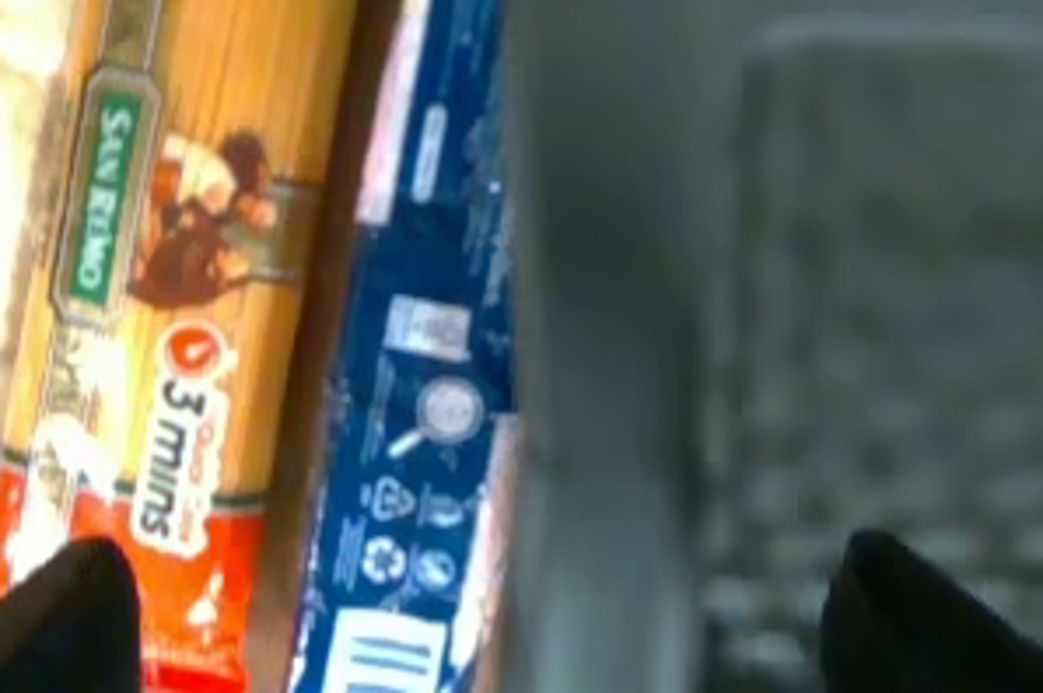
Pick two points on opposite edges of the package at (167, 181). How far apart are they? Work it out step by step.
True span: about 7.7 cm
Edges: (72, 166), (317, 206)
Apparent span = sqrt((317 - 72)^2 + (206 - 166)^2) = 248 px
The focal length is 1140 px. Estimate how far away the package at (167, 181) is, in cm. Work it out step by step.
Depth = focal length * true span / apparent span = 1140 * 7.7 / 248 = 35.4 cm
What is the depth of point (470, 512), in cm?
31.5
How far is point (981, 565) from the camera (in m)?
0.363
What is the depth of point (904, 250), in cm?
35.5
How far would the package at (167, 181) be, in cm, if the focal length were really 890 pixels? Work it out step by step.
Depth = focal length * true span / apparent span = 890 * 7.7 / 248 = 27.6 cm
